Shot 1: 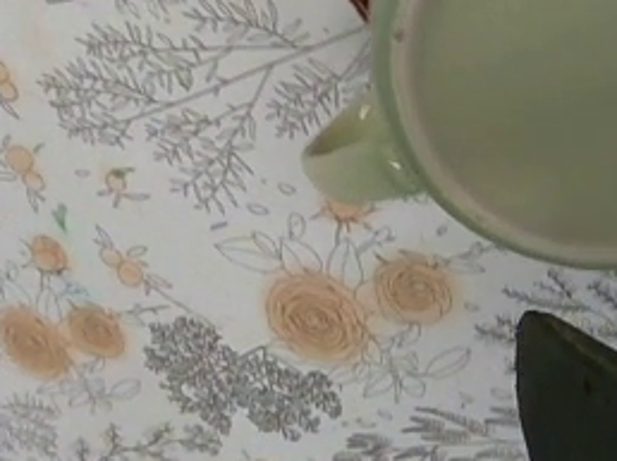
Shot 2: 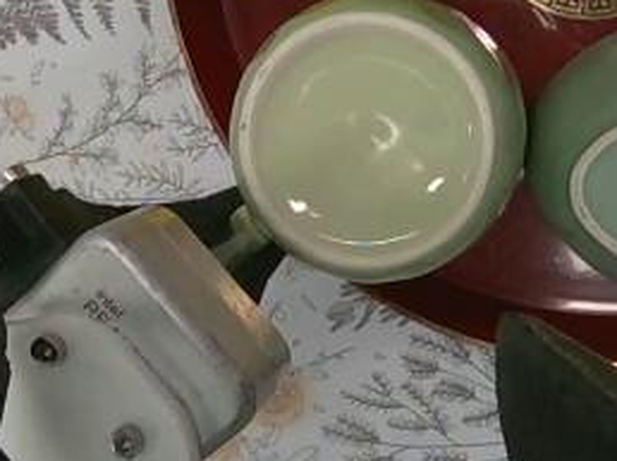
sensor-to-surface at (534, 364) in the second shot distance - 5.1 inches
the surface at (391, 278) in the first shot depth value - 12.5 inches
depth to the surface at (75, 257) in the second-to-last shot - 14.7 inches
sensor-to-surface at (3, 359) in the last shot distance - 5.7 inches
